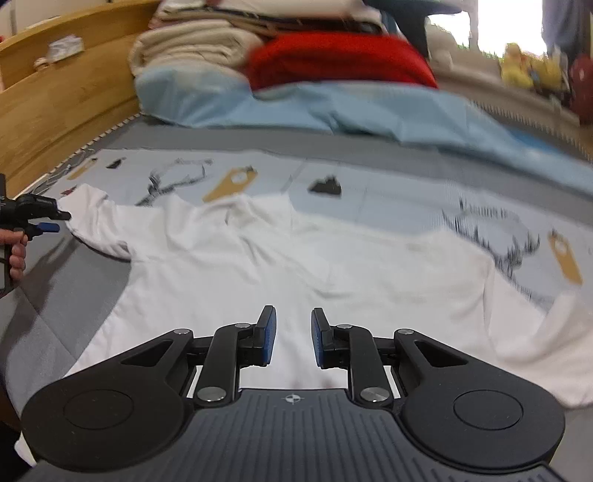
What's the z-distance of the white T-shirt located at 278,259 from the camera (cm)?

34.3 centimetres

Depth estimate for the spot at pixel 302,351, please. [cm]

25.3 centimetres

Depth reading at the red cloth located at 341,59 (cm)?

59.3 centimetres

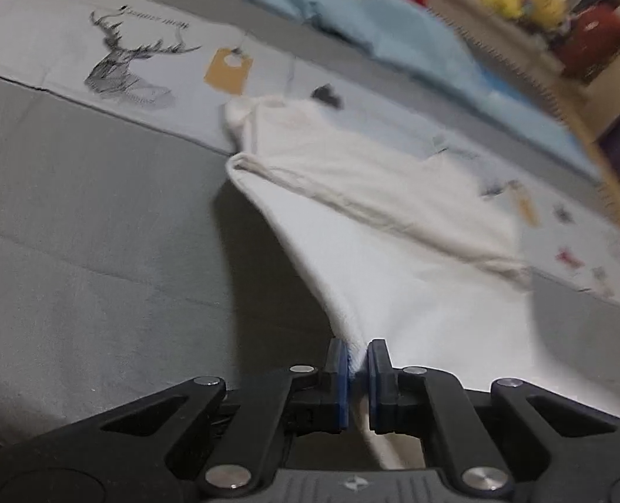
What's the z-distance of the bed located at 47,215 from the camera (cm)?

35.6 centimetres

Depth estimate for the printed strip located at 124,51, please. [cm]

52.6 centimetres

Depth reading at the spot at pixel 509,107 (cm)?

108.5 centimetres

